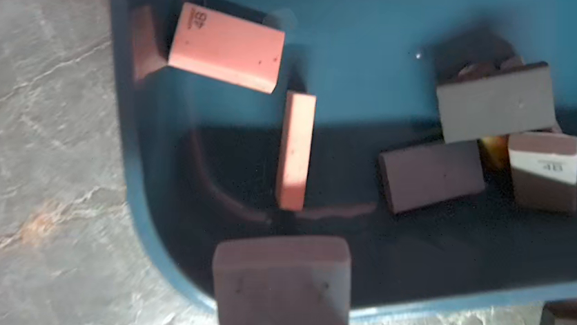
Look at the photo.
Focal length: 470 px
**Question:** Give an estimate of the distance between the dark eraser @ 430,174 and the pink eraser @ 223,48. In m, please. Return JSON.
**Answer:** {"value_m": 0.106}

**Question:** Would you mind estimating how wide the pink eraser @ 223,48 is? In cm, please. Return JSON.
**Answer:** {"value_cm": 2.5}

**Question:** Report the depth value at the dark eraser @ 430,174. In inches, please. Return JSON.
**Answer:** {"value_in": 8.2}

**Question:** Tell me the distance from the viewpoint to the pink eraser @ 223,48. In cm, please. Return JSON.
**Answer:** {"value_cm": 19.0}

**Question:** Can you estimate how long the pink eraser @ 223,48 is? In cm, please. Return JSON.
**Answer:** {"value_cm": 4.4}

